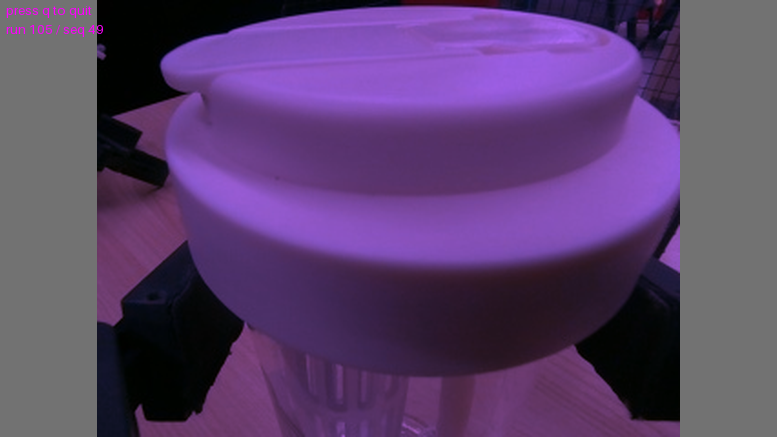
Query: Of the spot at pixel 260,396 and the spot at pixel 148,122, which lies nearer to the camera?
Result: the spot at pixel 260,396
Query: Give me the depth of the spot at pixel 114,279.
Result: 0.266 m
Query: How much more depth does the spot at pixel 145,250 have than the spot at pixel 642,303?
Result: 0.218 m
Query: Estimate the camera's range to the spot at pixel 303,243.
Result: 0.045 m
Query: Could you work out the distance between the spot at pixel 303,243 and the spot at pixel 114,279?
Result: 0.290 m
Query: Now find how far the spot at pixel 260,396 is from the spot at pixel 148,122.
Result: 0.403 m
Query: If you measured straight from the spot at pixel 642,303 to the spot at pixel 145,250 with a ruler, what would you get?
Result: 0.316 m
